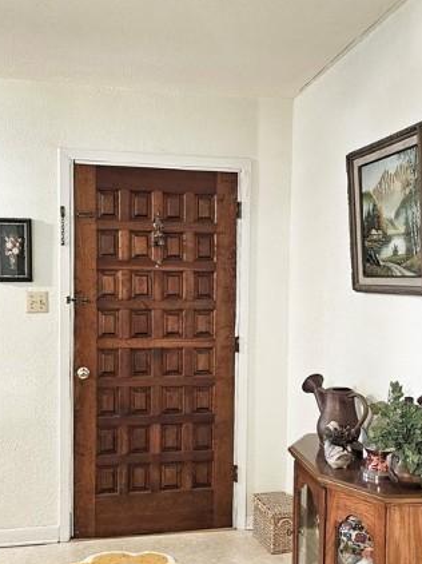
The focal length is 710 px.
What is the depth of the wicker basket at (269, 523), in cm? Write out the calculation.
Edge pixels: (274, 491), (273, 555)
True size ≈ 34.2 cm
Apparent size = √((274 − 273)² + (555 − 491)²) = 64 px
Distance = focal length × true size / apparent size = 710 × 34.2 / 64 = 379.4 cm
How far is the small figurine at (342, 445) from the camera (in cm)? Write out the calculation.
Edge pixels: (336, 422), (336, 470)
True size ≈ 18.2 cm
Apparent size = 470 − 422 = 48 px
Distance = focal length × true size / apparent size = 710 × 18.2 / 48 = 269.2 cm
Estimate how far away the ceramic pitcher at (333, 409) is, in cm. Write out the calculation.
Edge pixels: (321, 374), (321, 443)
True size ≈ 26.2 cm
Apparent size = 443 − 374 = 69 px
Distance = focal length × true size / apparent size = 710 × 26.2 / 69 = 269.6 cm
